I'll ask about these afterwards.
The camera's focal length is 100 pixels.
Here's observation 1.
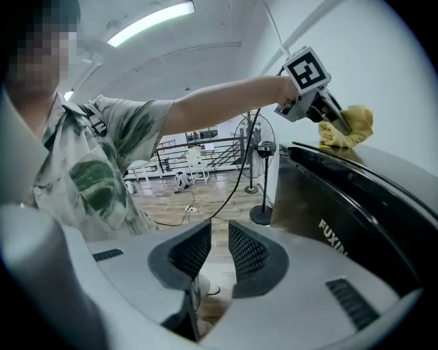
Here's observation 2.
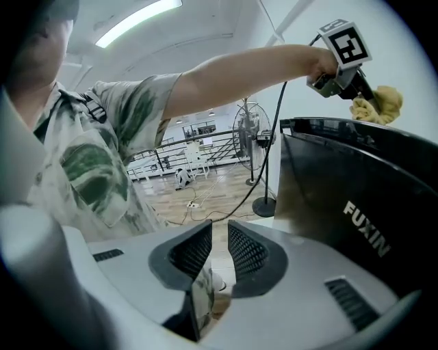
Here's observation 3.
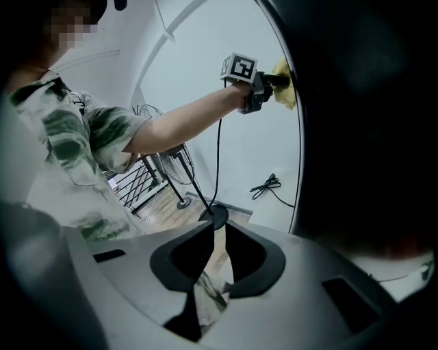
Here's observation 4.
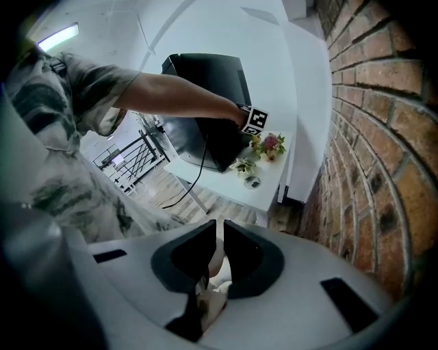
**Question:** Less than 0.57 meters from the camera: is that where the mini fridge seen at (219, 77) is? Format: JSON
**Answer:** {"answer": true}

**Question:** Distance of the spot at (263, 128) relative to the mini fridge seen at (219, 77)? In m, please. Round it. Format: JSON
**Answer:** {"answer_m": 0.3}

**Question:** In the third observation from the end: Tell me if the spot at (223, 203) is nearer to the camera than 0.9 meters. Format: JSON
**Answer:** {"answer": false}

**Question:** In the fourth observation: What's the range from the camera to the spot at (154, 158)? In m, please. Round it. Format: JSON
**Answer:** {"answer_m": 3.1}

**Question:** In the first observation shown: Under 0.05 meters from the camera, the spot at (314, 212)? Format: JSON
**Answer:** {"answer": false}

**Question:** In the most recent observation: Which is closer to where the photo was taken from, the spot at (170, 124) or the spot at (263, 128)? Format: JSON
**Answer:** {"answer": "spot at (263, 128)"}

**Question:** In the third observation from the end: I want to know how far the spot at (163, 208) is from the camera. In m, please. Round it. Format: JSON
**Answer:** {"answer_m": 1.8}

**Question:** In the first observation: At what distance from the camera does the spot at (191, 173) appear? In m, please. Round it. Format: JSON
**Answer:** {"answer_m": 2.8}

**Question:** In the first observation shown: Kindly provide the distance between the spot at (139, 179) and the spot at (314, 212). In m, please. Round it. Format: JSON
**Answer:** {"answer_m": 4.7}

